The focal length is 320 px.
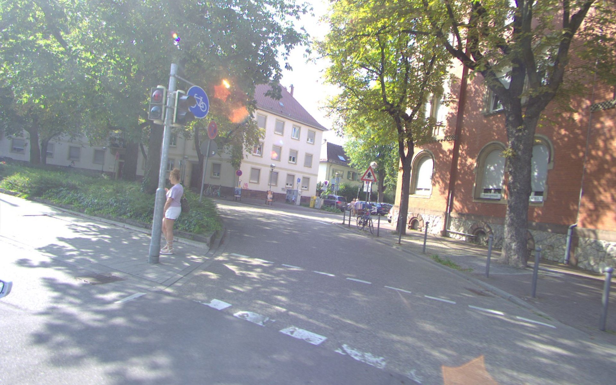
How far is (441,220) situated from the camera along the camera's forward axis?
56.6 ft

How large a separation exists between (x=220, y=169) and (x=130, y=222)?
28738 mm

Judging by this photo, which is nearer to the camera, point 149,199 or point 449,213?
point 149,199

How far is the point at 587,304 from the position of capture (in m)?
6.07

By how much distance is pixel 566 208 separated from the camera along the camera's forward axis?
37.3ft

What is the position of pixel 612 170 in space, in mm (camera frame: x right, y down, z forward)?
(9402, -914, 9814)

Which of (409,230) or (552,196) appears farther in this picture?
(409,230)

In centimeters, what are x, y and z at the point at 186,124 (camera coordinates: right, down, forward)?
(-226, -135, 580)

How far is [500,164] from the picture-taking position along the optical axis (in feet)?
48.2

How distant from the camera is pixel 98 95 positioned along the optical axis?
37.3 feet

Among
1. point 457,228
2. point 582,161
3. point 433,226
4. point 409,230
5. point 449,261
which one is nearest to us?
point 449,261

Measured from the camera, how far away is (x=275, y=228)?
42.2ft

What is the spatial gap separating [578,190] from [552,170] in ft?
4.10

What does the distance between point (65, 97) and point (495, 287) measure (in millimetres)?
11840

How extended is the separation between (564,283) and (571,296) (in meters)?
1.27

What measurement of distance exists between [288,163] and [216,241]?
32204 mm

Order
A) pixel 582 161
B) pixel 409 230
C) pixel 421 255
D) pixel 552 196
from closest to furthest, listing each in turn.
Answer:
pixel 421 255 < pixel 582 161 < pixel 552 196 < pixel 409 230

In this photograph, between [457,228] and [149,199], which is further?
[457,228]

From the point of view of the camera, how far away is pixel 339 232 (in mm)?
14166

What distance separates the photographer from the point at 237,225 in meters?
12.3

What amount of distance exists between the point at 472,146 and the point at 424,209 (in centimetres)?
421

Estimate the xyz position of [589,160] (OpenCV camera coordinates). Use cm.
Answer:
(935, -129, 1058)

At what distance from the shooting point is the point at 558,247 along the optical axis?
11422mm
